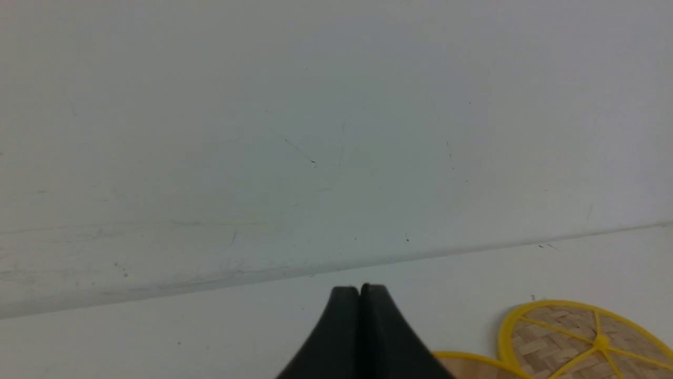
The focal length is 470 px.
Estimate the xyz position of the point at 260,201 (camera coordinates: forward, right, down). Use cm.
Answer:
(66.2, -11.0, 0.9)

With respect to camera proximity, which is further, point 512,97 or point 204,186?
point 512,97

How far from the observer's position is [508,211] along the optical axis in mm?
785

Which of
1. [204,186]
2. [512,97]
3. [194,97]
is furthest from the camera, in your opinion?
[512,97]

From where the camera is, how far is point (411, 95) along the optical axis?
0.643 meters

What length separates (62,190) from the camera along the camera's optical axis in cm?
58.4

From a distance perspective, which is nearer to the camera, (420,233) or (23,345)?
(23,345)

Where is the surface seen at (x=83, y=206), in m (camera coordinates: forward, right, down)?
(0.601, -0.322, 0.014)

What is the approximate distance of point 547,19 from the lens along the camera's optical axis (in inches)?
25.12

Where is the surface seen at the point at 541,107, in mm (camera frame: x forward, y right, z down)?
(704, 299, -130)

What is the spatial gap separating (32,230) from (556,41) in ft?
2.402

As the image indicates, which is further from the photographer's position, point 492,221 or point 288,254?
point 492,221

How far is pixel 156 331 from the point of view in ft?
2.025

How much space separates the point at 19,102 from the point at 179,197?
20.3 centimetres

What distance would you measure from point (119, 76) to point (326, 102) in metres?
0.245

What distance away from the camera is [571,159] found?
0.765 metres

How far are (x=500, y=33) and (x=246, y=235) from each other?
1.454 feet

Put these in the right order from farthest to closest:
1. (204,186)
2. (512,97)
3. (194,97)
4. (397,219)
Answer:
(397,219) → (512,97) → (204,186) → (194,97)

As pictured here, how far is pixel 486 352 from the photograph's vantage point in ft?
1.981

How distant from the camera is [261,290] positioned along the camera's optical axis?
69.7 cm

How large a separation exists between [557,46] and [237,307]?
0.572 m

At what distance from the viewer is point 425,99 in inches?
25.62

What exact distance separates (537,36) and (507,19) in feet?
0.182
